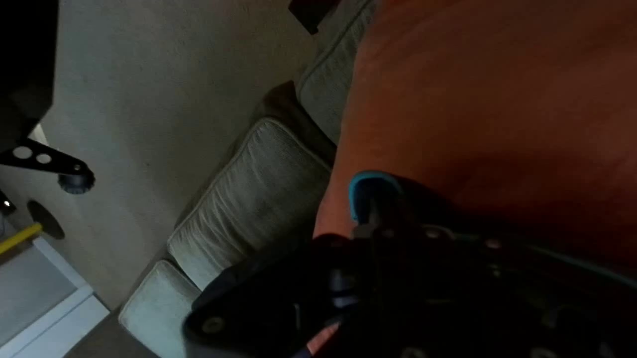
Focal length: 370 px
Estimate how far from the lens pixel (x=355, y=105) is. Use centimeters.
28.3 cm.

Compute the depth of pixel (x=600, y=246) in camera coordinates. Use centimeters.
18.1 cm.

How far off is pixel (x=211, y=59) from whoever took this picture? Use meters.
1.094 m.

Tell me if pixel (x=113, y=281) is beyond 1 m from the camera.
Yes.

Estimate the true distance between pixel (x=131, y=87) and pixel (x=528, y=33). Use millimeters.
1461 mm.

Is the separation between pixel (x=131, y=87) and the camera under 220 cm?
Yes.

